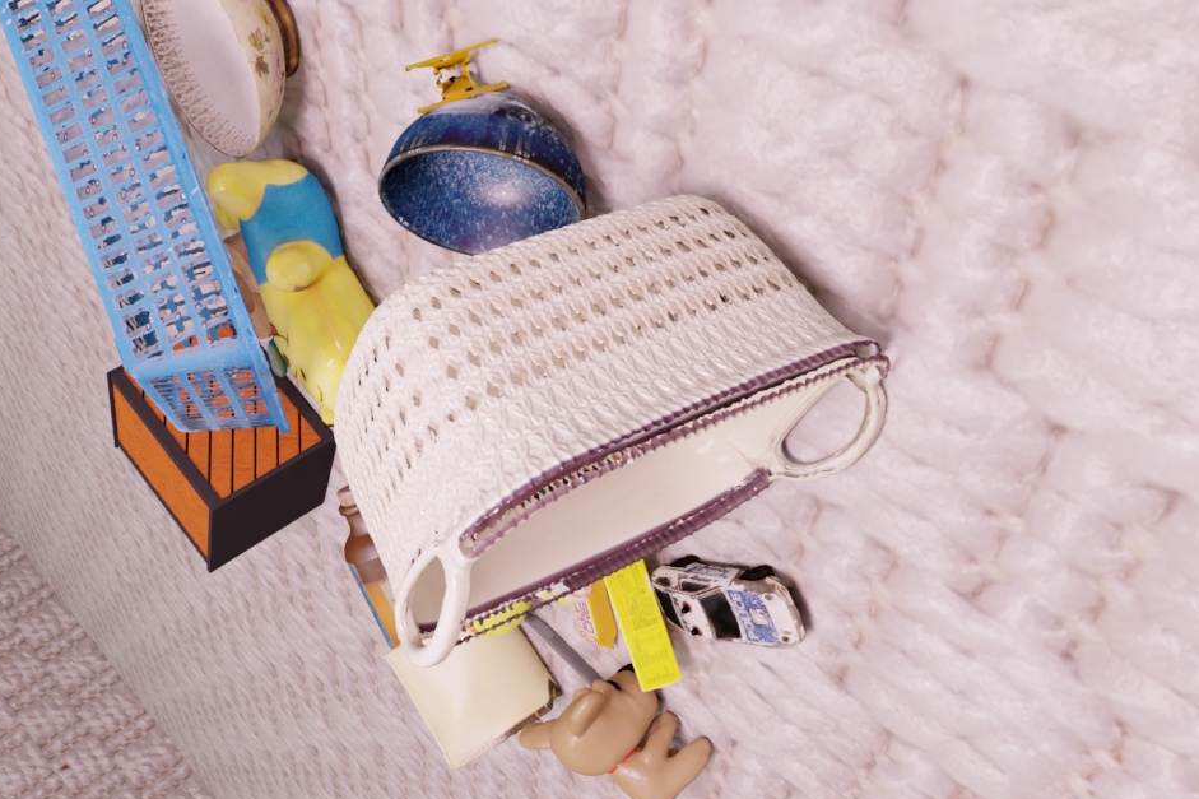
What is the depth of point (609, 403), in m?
0.478
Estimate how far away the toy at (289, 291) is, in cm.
88.2
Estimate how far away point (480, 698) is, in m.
0.950
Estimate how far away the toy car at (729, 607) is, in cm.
70.7
